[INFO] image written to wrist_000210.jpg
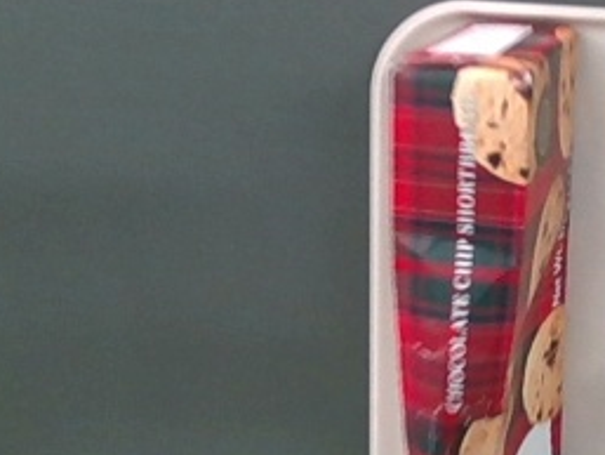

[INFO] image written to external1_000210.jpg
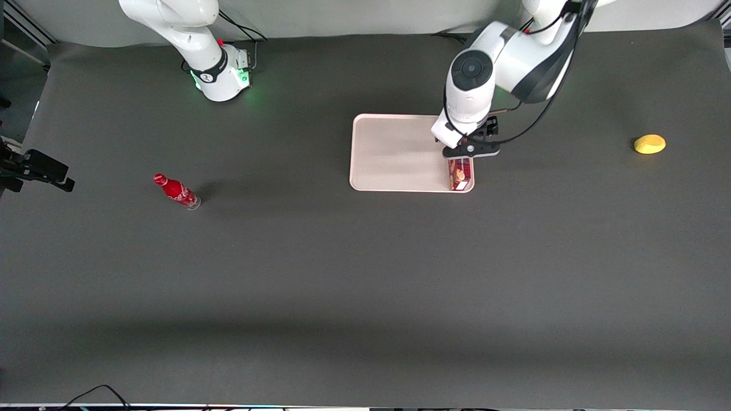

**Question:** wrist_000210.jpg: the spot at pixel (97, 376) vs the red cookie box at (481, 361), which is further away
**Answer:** spot at pixel (97, 376)

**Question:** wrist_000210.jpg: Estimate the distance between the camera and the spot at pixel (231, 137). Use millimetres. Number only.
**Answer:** 332

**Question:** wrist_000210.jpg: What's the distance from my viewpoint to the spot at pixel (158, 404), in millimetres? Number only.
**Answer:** 382

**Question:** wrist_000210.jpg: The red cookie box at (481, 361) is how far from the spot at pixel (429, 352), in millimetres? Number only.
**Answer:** 12

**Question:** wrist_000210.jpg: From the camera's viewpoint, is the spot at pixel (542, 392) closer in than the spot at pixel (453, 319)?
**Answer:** no

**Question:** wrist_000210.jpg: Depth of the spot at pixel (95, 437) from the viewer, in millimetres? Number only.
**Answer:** 398

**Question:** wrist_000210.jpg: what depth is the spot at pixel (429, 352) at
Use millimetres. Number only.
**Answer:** 211

